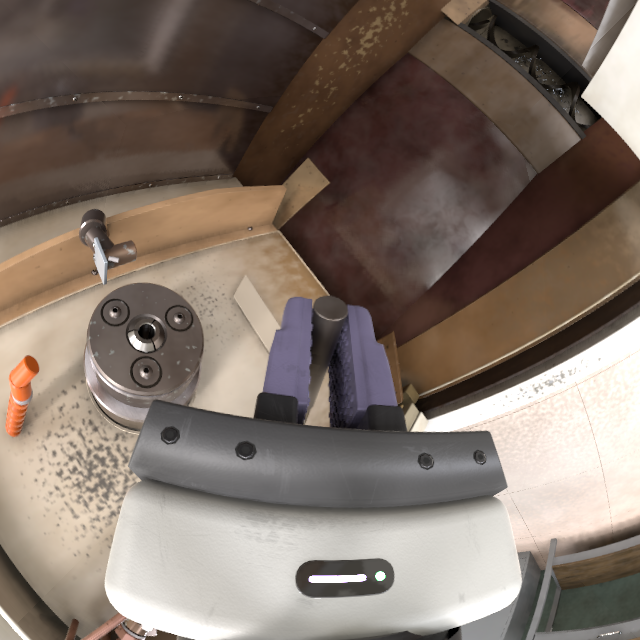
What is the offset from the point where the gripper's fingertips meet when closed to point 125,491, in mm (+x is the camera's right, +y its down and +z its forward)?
(-207, 176, 86)

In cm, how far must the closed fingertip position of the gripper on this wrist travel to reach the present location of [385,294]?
57.6

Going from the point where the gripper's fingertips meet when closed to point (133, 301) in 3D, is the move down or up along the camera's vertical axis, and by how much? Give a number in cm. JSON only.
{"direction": "up", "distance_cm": 2.3}

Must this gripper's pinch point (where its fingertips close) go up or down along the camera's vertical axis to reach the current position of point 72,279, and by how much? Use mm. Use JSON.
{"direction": "up", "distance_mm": 60}

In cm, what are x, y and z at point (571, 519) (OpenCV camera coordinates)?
(160.2, 127.1, 99.6)

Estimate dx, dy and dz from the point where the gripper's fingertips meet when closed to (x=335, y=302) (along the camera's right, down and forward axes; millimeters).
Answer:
(6, -14, -16)

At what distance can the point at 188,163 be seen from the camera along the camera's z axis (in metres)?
0.442

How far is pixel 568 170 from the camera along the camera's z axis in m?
0.356

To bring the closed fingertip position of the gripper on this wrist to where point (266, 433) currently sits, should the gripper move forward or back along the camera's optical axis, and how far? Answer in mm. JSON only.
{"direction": "back", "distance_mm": 70}

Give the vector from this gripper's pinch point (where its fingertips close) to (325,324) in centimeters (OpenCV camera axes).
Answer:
(0.1, -0.5, -2.1)

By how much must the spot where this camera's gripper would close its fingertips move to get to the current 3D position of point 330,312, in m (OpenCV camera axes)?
(0.003, -0.009, -0.020)

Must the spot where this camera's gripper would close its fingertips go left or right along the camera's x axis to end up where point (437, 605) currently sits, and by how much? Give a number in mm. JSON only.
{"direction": "right", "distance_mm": 23}

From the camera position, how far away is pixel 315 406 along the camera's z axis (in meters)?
0.419

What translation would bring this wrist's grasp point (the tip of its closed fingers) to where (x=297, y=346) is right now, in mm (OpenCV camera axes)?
(-8, 2, -37)

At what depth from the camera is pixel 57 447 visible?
19.2 centimetres

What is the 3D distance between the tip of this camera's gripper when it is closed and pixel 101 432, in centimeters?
28.4

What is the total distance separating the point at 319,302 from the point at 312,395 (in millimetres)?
61

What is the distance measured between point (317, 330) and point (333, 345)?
12 mm

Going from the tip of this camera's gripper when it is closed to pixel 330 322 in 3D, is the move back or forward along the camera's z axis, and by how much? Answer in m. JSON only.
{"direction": "back", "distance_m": 0.022}
